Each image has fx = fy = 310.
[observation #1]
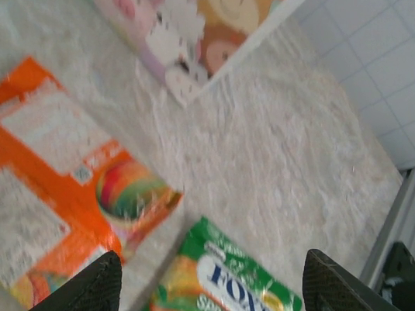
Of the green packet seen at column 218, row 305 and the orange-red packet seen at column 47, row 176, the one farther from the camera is the green packet.
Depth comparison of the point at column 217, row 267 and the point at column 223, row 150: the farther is the point at column 223, row 150.
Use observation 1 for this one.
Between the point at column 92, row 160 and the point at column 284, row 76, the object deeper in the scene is the point at column 284, row 76.
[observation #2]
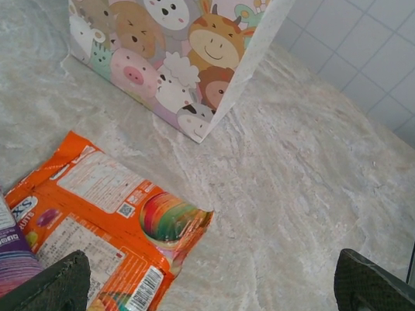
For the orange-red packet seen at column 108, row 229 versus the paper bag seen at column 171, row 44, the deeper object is the paper bag.
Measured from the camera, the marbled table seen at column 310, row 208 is 38.1 cm away.
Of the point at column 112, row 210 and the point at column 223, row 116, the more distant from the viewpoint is the point at column 223, row 116.
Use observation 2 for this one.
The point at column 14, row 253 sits 21.5 cm from the camera.
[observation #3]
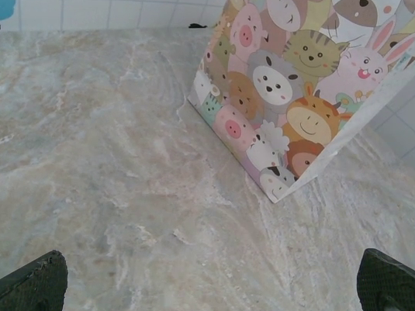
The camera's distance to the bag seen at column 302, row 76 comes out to 30.0 cm.
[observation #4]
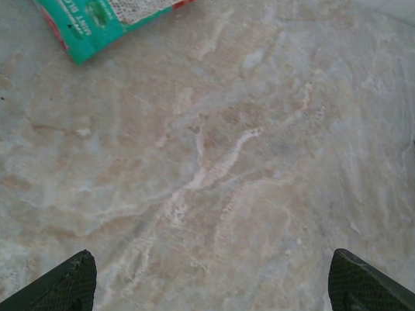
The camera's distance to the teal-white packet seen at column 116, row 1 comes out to 21.1 cm.
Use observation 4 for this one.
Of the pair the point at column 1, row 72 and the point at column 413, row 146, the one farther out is the point at column 413, row 146.
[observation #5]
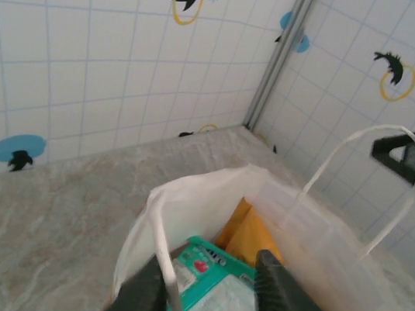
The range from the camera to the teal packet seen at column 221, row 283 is 28.2 cm.
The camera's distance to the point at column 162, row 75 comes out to 64.5 cm.
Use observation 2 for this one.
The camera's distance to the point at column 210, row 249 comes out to 30.4 cm.
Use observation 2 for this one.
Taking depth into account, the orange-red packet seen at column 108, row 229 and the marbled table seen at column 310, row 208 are 24.9 cm apart.
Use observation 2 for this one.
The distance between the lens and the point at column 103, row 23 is 33.8 cm.
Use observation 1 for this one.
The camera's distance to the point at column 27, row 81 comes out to 23.6 cm.
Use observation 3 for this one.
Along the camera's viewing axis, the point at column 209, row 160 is 41.1 cm out.
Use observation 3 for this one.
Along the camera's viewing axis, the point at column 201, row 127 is 44.6 cm out.
